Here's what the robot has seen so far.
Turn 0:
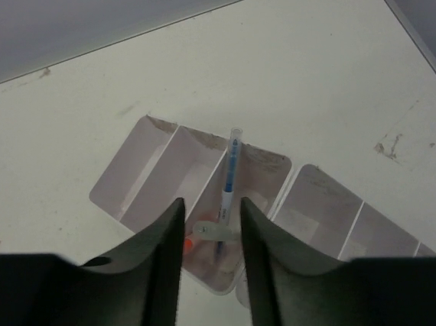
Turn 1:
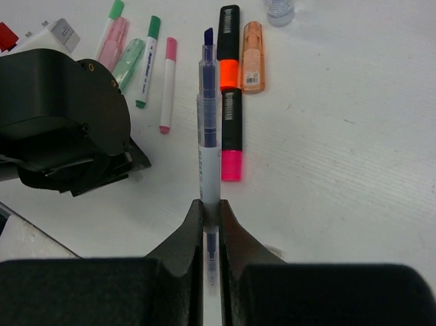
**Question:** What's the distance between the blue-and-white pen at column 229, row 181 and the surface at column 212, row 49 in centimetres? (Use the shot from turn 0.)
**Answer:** about 22.5 cm

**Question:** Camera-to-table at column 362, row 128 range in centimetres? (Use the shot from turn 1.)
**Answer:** about 30.4 cm

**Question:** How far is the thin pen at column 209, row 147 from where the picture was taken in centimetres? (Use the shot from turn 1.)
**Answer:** about 12.5 cm

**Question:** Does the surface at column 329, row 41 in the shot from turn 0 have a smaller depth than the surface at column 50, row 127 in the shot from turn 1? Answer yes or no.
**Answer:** no

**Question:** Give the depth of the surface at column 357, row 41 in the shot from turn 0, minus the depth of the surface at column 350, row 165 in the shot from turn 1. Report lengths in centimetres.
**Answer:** 7.1 cm

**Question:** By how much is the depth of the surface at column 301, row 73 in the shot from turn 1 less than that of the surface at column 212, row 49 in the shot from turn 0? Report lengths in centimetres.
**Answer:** 5.4 cm

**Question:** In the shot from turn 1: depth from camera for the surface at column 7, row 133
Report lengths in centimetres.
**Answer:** about 14.8 cm

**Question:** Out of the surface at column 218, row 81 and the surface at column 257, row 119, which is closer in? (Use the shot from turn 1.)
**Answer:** the surface at column 218, row 81

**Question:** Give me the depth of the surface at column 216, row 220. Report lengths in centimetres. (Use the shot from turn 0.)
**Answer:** about 24.3 cm

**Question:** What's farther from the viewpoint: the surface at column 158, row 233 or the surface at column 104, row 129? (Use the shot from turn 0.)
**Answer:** the surface at column 104, row 129

